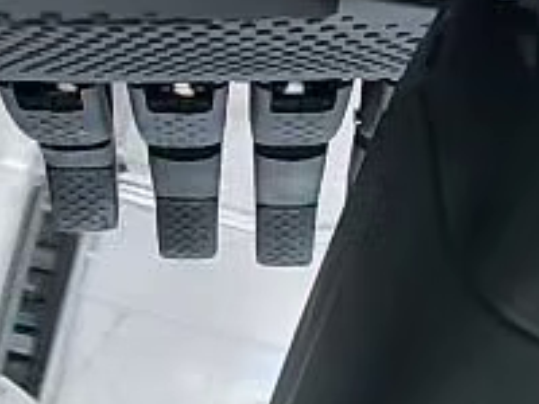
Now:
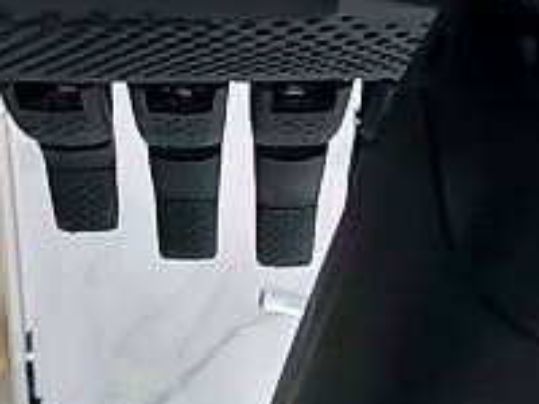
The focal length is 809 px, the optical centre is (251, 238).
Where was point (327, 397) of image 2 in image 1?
on the gripper
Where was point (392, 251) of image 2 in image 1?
on the gripper
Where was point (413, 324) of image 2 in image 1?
on the gripper
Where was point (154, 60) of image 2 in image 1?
on the gripper
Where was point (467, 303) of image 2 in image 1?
on the gripper
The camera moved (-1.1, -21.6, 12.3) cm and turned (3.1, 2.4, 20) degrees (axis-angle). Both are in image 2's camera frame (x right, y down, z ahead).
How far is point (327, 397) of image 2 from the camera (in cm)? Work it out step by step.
In image 1: it moves with the camera, so can't triangulate
Estimated depth ≈ 6.5 cm
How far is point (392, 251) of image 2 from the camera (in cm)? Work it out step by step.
In image 1: it moves with the camera, so can't triangulate
Estimated depth ≈ 5.9 cm
